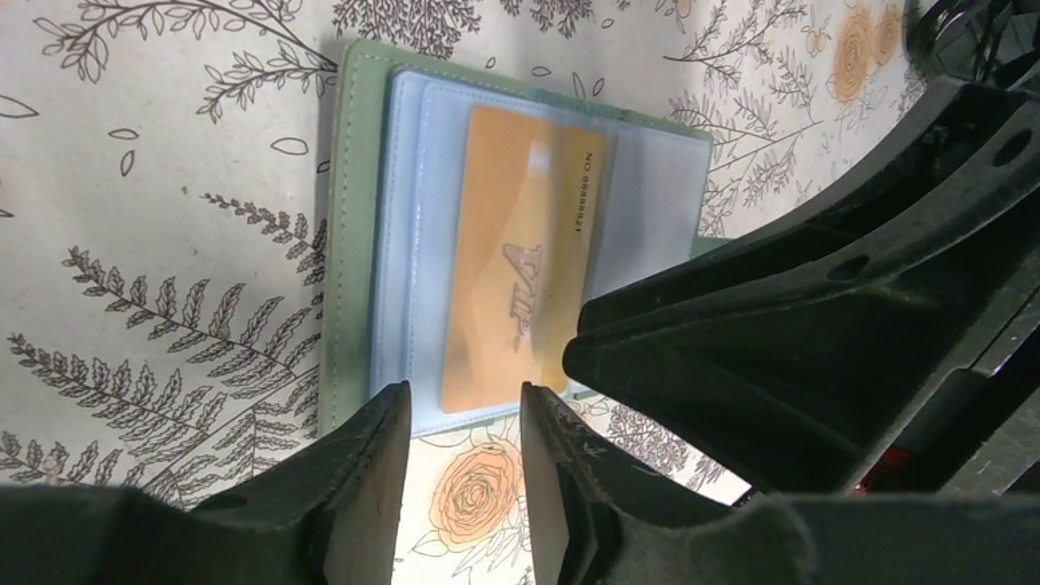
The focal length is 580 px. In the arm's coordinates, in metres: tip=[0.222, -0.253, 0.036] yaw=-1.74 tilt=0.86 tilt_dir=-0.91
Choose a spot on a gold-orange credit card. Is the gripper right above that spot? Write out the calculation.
Gold-orange credit card: at (534, 159)
Going straight down, the gripper lands at: (429, 379)
Gap right in the image ~ 0.036 m
Gap up in the image ~ 0.060 m
Image right, in the arm's axes = (cos(yaw), sin(yaw)) = (cos(-1.74), sin(-1.74)) = (-0.168, -0.986)
Image up, in the arm's axes = (-sin(yaw), cos(yaw)) = (0.986, -0.168)
Move = gap right * image right + gap up * image up = 0.036 * (-0.168, -0.986) + 0.060 * (0.986, -0.168) = (0.053, -0.046) m
New position = tip + move = (0.222, -0.253) + (0.053, -0.046) = (0.275, -0.299) m
Distance to move = sqrt(0.053**2 + (-0.046)**2) = 0.070 m
Lined up (within 0.02 m)? 0.070 >= 0.02, so no
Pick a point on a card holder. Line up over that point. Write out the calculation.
Card holder: at (656, 166)
Going straight down, the gripper lands at: (429, 379)
Gap right in the image ~ 0.097 m
Gap up in the image ~ 0.058 m
Image right, in the arm's axes = (cos(yaw), sin(yaw)) = (cos(-1.74), sin(-1.74)) = (-0.168, -0.986)
Image up, in the arm's axes = (-sin(yaw), cos(yaw)) = (0.986, -0.168)
Move = gap right * image right + gap up * image up = 0.097 * (-0.168, -0.986) + 0.058 * (0.986, -0.168) = (0.041, -0.105) m
New position = tip + move = (0.222, -0.253) + (0.041, -0.105) = (0.263, -0.358) m
Distance to move = sqrt(0.041**2 + (-0.105)**2) = 0.113 m
Already lined up (within 0.02 m)? 0.113 >= 0.02, so no
